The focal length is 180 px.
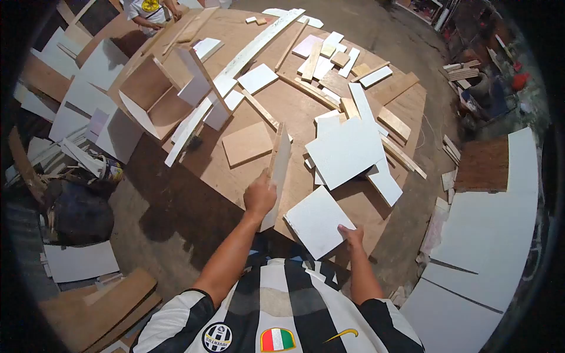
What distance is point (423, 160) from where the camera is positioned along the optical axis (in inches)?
57.87

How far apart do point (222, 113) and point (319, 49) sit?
66.2cm

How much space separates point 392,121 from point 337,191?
0.474m

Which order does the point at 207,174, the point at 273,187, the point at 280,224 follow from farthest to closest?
the point at 207,174
the point at 280,224
the point at 273,187

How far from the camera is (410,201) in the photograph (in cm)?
149.9

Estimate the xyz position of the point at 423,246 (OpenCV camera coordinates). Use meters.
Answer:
(1.424, 0.764, 1.254)

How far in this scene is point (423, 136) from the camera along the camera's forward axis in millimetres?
1471

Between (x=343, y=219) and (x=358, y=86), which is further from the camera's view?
(x=358, y=86)

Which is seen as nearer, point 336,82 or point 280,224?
point 280,224

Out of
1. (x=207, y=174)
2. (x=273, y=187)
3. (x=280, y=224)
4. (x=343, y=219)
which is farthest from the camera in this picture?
(x=207, y=174)

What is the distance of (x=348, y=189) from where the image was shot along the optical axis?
715 mm

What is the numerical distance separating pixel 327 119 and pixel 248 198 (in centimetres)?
49.3

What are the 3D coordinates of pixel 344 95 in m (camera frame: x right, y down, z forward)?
(0.320, -0.374, 0.809)

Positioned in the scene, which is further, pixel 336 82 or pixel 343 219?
pixel 336 82

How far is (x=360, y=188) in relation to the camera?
717 mm

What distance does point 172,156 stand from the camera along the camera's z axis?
77.6 cm

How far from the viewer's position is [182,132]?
0.794 metres

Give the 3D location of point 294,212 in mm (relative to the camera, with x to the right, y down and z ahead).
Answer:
(58, 176, 733)

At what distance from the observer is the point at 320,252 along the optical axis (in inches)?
26.04

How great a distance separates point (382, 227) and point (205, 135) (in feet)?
3.121

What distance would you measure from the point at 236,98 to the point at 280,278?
0.807m

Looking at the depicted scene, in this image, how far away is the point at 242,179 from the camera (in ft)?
2.627

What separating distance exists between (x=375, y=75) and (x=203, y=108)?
3.179 ft
